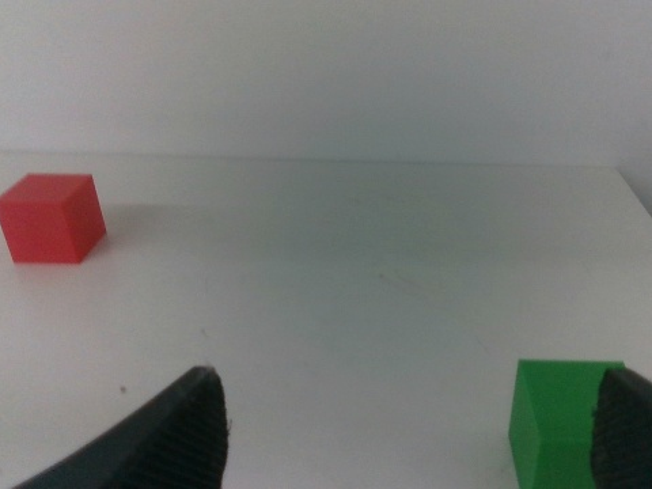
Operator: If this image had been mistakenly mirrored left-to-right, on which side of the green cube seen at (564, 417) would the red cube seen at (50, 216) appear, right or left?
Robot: Right
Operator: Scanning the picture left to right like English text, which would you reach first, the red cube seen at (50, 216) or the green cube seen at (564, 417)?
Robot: The red cube
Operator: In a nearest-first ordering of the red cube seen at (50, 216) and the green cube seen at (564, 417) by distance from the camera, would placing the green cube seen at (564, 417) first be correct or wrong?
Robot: Correct
